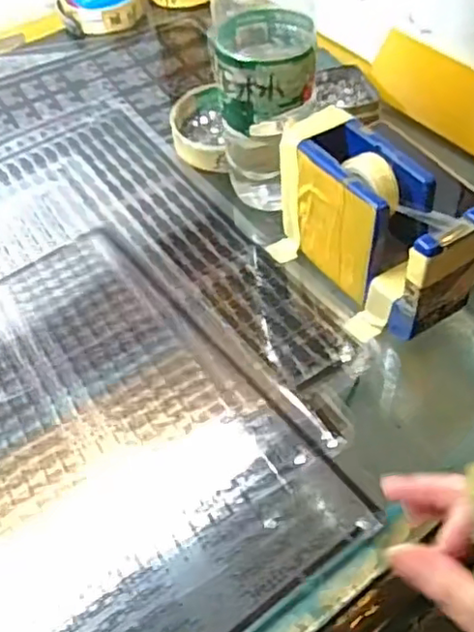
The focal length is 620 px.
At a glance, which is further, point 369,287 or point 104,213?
point 104,213

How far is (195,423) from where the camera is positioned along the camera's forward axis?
35.1cm

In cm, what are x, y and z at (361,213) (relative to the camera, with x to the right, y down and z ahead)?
(7.0, -5.5, 35.4)

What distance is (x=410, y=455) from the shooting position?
1.707ft

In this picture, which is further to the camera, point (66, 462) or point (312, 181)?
point (312, 181)

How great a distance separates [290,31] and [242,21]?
3.6cm

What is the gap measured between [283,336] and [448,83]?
10.58 inches

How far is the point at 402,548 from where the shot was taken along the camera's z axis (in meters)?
0.25

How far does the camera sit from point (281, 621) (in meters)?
0.28

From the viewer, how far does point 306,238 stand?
1.379 feet

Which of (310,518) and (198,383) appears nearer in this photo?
(310,518)

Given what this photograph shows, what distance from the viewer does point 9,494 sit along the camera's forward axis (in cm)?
33.0

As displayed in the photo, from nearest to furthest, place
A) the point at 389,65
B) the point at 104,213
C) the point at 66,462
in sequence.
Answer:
1. the point at 66,462
2. the point at 104,213
3. the point at 389,65

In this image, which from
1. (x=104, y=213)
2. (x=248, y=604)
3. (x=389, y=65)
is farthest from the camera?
(x=389, y=65)

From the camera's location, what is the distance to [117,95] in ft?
1.95

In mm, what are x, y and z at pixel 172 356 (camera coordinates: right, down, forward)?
(-40, 27, 386)

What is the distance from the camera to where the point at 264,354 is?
379 millimetres

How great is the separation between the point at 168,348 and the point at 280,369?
0.238 ft

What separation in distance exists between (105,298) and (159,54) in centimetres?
32.2

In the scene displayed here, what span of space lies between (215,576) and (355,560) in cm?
7.1

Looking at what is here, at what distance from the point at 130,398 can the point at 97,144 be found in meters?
0.26

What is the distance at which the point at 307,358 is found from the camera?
375 mm

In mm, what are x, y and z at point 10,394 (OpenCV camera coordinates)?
(-138, 49, 377)
